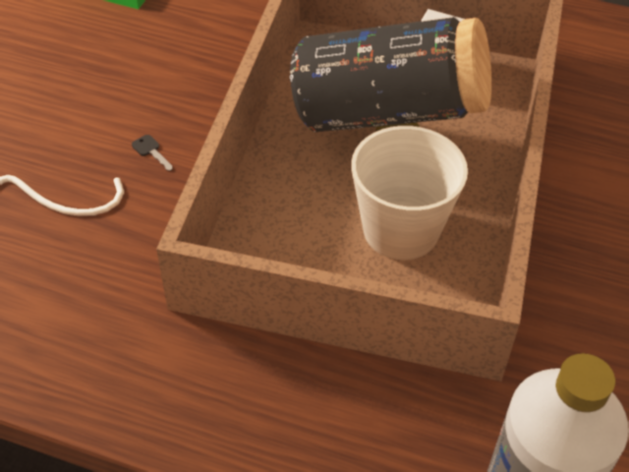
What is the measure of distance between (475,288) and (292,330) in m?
0.151

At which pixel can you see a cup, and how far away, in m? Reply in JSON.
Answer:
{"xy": [406, 181], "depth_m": 0.797}

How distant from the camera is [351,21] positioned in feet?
3.138

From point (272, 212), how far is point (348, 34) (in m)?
0.159

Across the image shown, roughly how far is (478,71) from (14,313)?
406mm

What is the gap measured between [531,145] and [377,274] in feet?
0.522

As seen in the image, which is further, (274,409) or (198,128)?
(198,128)

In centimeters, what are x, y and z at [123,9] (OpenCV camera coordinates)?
(-19.6, -23.2, 98.4)

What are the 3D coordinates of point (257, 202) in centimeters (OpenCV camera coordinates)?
(-4.9, -2.9, 81.4)

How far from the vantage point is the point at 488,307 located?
659mm

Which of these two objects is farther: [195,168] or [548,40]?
[548,40]

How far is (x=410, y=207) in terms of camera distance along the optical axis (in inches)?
27.96

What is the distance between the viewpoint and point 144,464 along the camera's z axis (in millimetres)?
663

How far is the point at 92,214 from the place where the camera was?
804 mm

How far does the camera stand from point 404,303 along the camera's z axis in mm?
665

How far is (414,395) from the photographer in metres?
0.700

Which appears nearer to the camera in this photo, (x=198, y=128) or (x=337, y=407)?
(x=337, y=407)

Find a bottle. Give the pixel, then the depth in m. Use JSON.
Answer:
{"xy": [563, 421], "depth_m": 0.539}

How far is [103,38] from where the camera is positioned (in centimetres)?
95.3
